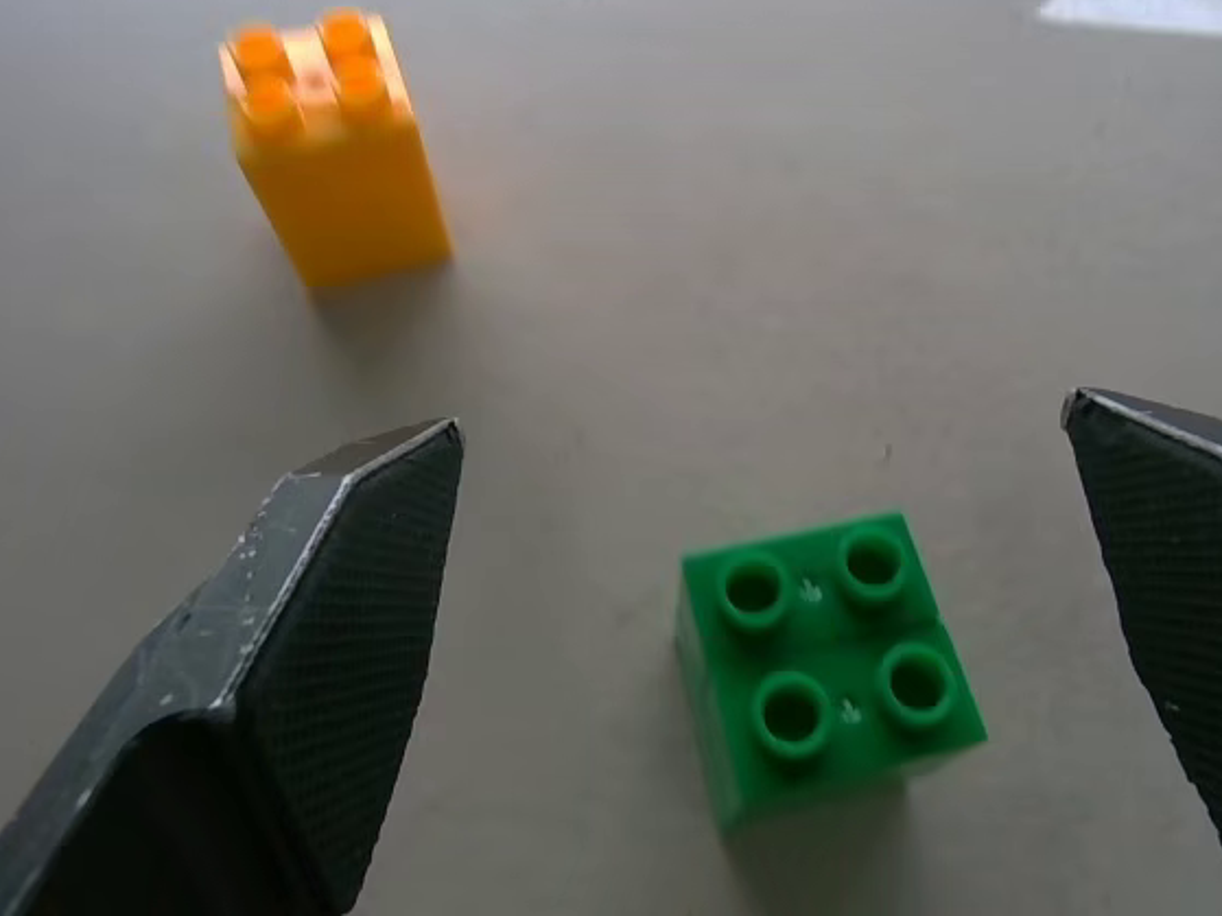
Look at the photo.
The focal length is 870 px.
1. What's the yellow cube at (329,149)'s width? Use metres. Roughly is fine. Tell me briefly.
0.03 meters wide.
2. How long is the yellow cube at (329,149)? Use metres. Roughly is fine. Tell me briefly.
That's around 0.05 meters.
3. what depth is the yellow cube at (329,149) at
Use metres. Roughly is fine. Tell me briefly.
The yellow cube at (329,149) sits about 0.16 meters away.
